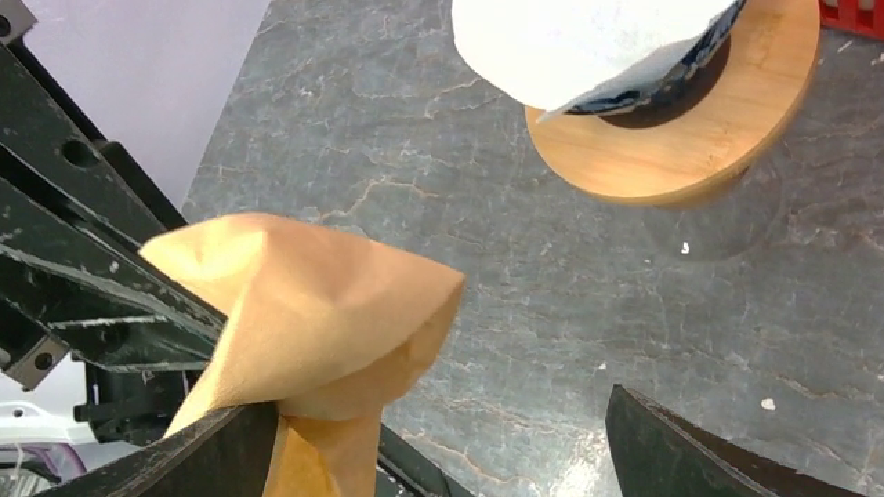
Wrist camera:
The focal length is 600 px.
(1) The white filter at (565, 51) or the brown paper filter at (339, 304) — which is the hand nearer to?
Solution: The brown paper filter.
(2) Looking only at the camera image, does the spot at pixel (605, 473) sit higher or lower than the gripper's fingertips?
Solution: Lower.
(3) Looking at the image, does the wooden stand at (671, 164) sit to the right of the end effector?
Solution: Yep.
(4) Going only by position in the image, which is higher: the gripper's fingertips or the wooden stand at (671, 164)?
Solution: The wooden stand at (671, 164).
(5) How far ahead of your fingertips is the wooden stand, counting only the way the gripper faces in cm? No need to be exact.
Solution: 12 cm.
